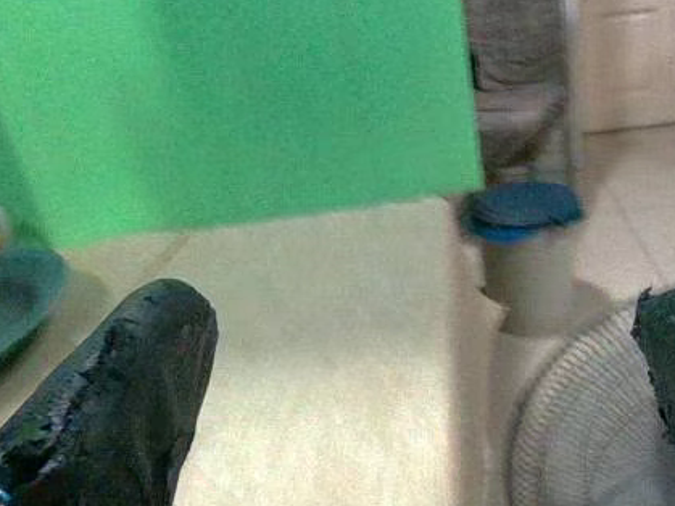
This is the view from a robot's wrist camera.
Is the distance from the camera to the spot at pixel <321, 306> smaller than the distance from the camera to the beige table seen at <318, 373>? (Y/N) N
